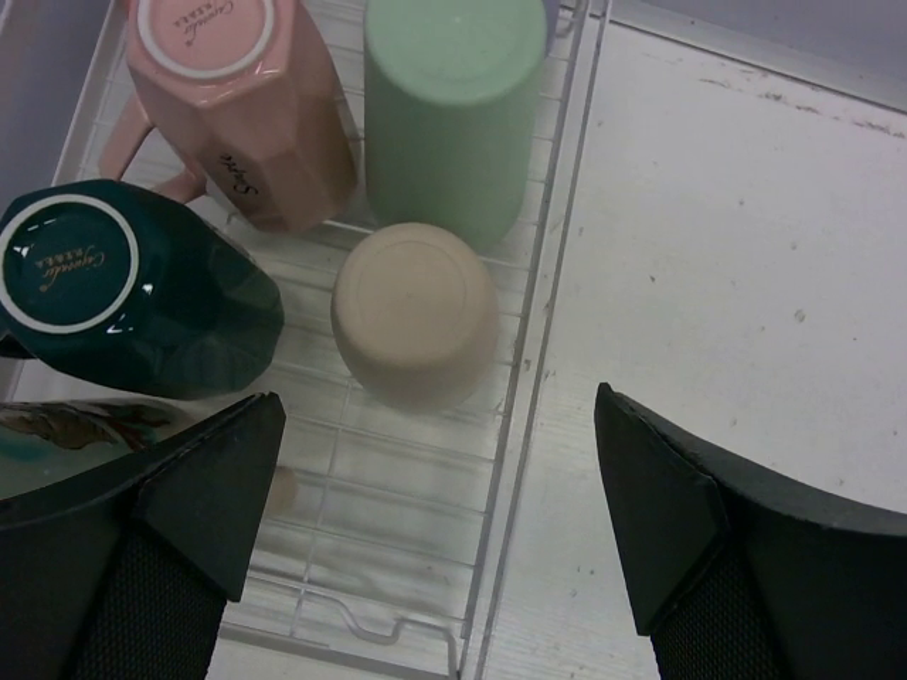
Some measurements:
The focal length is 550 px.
Question: To check whether a tray fits between them, you run a ruler from the dark green mug at (129, 291) toward the green tumbler at (454, 108). Which way in the picture does it point, left or right?
Answer: Right

Question: If a person has spotted the pink mug at (240, 108), is looking rightward in the picture the right advice for finding the green tumbler at (454, 108)?
Answer: Yes

Question: For someone opposite the camera, to bring the pink mug at (240, 108) closer to the patterned cup, should I say move it to your left or right?
Answer: Right

Question: Pulling the patterned cup toward the side edge of the photo it's closest to: right or left?
Answer: Left

Question: Would the dark green mug at (129, 291) be on the right or left hand side of a person facing the camera head-on?
Answer: Right

Question: With y pointing up, when moving the mouse from the pink mug at (240, 108) to the patterned cup, is the vertical offset positive or negative?
Answer: Negative

